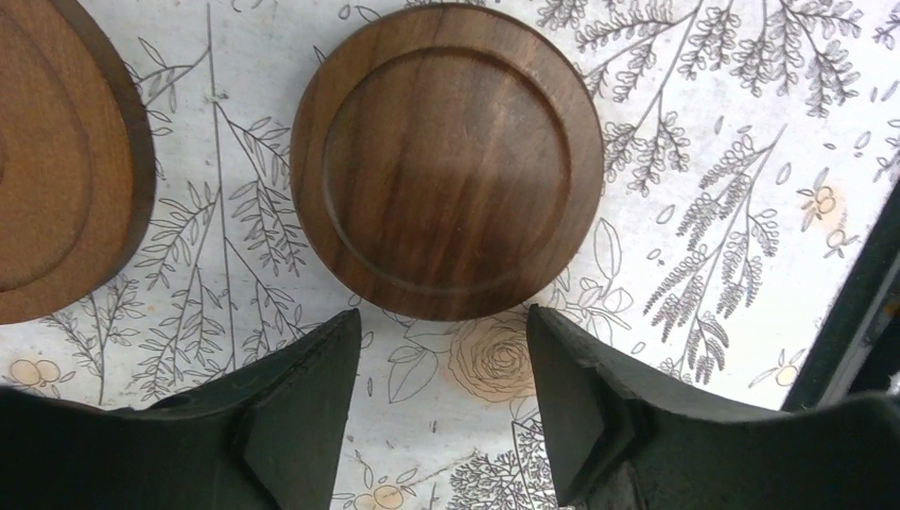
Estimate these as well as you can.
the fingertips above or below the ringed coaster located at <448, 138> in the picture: Below.
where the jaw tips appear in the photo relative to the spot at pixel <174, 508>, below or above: Above.
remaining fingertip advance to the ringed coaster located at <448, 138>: 25 mm.
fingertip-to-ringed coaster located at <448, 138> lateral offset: Right 1 mm.
